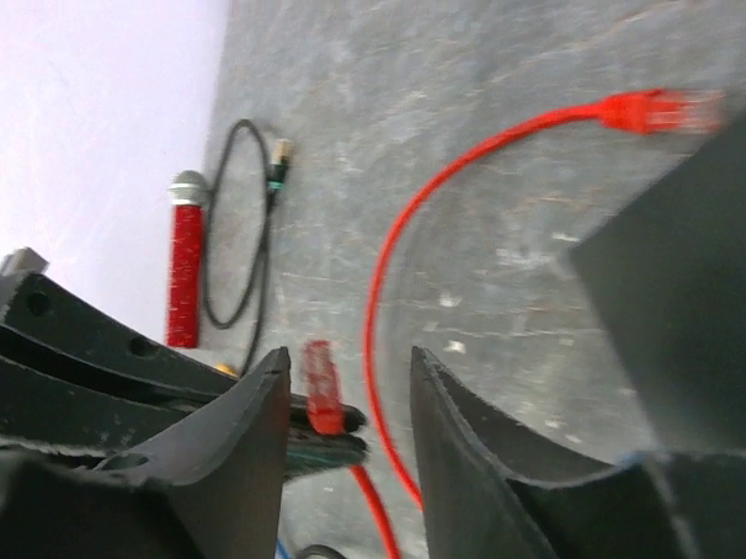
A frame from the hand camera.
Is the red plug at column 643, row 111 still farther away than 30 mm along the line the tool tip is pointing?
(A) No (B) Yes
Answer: (B) Yes
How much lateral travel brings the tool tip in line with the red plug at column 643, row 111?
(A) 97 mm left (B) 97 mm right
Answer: (B) 97 mm right
